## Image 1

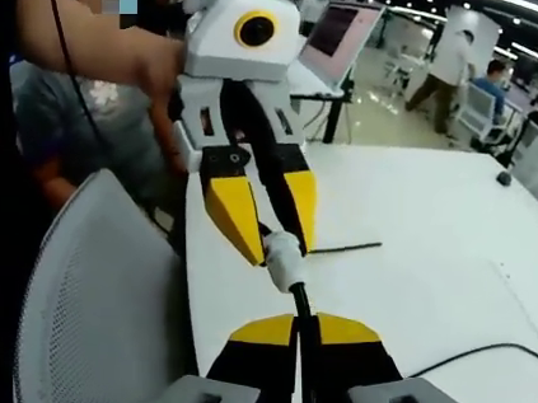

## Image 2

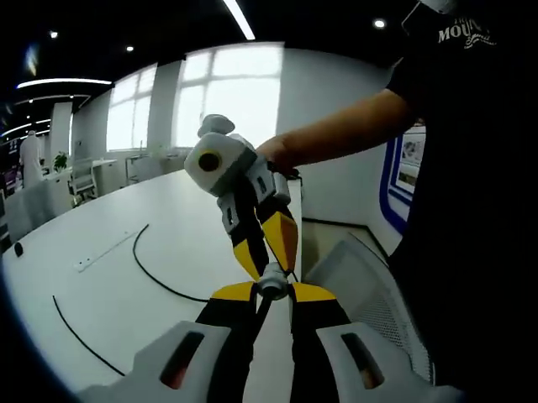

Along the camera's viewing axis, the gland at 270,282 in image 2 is 4.4 in out.
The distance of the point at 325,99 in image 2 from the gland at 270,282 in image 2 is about 102.4 in.
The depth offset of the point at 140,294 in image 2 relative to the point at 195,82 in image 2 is -79.3 in.
